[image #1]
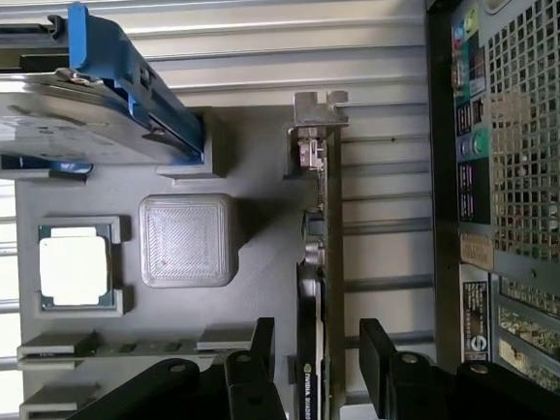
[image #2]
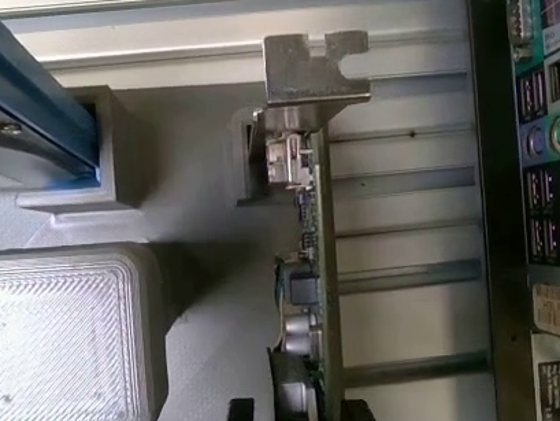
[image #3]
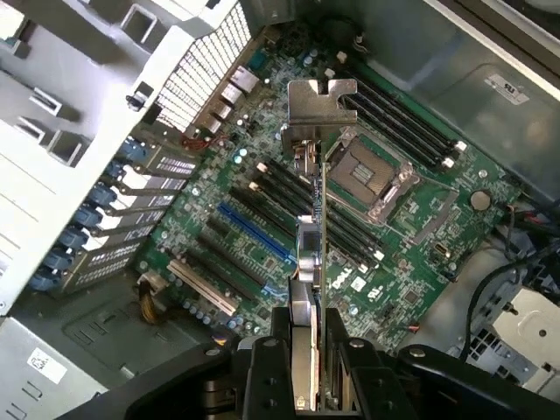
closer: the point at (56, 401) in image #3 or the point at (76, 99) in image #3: the point at (56, 401) in image #3
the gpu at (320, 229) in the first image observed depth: 18.1 cm
